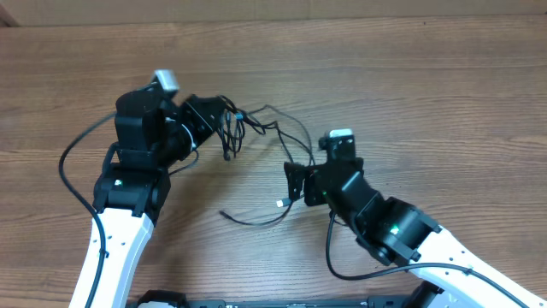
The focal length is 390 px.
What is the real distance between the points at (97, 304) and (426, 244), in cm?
39.3
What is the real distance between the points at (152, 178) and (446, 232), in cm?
38.2
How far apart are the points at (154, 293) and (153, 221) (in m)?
0.255
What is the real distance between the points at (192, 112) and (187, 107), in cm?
1.1
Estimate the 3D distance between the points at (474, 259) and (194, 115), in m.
0.432
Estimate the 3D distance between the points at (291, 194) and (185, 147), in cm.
20.0
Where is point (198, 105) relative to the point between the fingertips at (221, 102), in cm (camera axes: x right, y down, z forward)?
-2.3, 1.8, -9.8
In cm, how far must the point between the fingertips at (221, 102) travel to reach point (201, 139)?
10.3
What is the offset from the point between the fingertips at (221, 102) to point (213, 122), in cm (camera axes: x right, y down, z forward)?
-0.1, 4.4, -9.4
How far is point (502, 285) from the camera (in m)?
0.447
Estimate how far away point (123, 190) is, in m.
0.493
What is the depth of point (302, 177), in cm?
66.0
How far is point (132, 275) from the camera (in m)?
0.477
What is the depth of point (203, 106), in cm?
67.7
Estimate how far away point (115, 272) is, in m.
0.441
